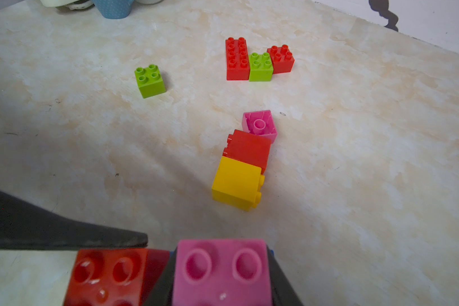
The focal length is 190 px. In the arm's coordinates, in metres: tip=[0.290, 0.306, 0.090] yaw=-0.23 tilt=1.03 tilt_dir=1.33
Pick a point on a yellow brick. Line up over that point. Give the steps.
Yellow brick: at (235, 182)
Going straight down, the gripper lands at: (223, 253)
Offset right in the image ≈ 0.011 m
Offset up in the image ≈ 0.057 m
Image right, in the arm's axes = (cos(yaw), sin(yaw)) = (cos(-0.23), sin(-0.23)) = (0.974, -0.228)
Image up, in the arm's axes = (-sin(yaw), cos(yaw)) = (0.228, 0.974)
Move = offset right × image right + offset up × image up = 0.011 × (0.974, -0.228) + 0.057 × (0.228, 0.974) = (0.024, 0.053) m
Goal = tip + move = (0.290, 0.306) + (0.024, 0.053) = (0.314, 0.359) m
Length of the move = √(0.024² + 0.053²) = 0.058 m
Lined up before the move (within 0.02 m)? 0.058 ≥ 0.02, so no
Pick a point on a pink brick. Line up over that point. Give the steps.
Pink brick: at (223, 278)
Going straight down, the gripper lands at: (223, 253)
Offset right in the image ≈ 0.000 m
Offset up in the image ≈ -0.009 m
Image right, in the arm's axes = (cos(yaw), sin(yaw)) = (cos(-0.23), sin(-0.23)) = (0.974, -0.228)
Image up, in the arm's axes = (-sin(yaw), cos(yaw)) = (0.228, 0.974)
Move = offset right × image right + offset up × image up = 0.000 × (0.974, -0.228) + (-0.009) × (0.228, 0.974) = (-0.002, -0.009) m
Goal = tip + move = (0.290, 0.306) + (-0.002, -0.009) = (0.288, 0.297) m
Length of the move = √((-0.002)² + (-0.009)²) = 0.009 m
Lined up before the move (within 0.02 m)? 0.009 < 0.02, so yes
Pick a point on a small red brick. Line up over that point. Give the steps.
Small red brick: at (280, 59)
Going straight down, the gripper lands at: (223, 253)
Offset right in the image ≈ 0.082 m
Offset up in the image ≈ 0.234 m
Image right, in the arm's axes = (cos(yaw), sin(yaw)) = (cos(-0.23), sin(-0.23)) = (0.974, -0.228)
Image up, in the arm's axes = (-sin(yaw), cos(yaw)) = (0.228, 0.974)
Move = offset right × image right + offset up × image up = 0.082 × (0.974, -0.228) + 0.234 × (0.228, 0.974) = (0.133, 0.209) m
Goal = tip + move = (0.290, 0.306) + (0.133, 0.209) = (0.423, 0.515) m
Length of the move = √(0.133² + 0.209²) = 0.248 m
Lined up before the move (within 0.02 m)? 0.248 ≥ 0.02, so no
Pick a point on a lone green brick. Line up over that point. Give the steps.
Lone green brick: at (149, 81)
Going straight down, the gripper lands at: (223, 253)
Offset right in the image ≈ -0.094 m
Offset up in the image ≈ 0.187 m
Image right, in the arm's axes = (cos(yaw), sin(yaw)) = (cos(-0.23), sin(-0.23)) = (0.974, -0.228)
Image up, in the arm's axes = (-sin(yaw), cos(yaw)) = (0.228, 0.974)
Move = offset right × image right + offset up × image up = -0.094 × (0.974, -0.228) + 0.187 × (0.228, 0.974) = (-0.049, 0.204) m
Goal = tip + move = (0.290, 0.306) + (-0.049, 0.204) = (0.241, 0.510) m
Length of the move = √((-0.049)² + 0.204²) = 0.210 m
Lined up before the move (within 0.02 m)? 0.210 ≥ 0.02, so no
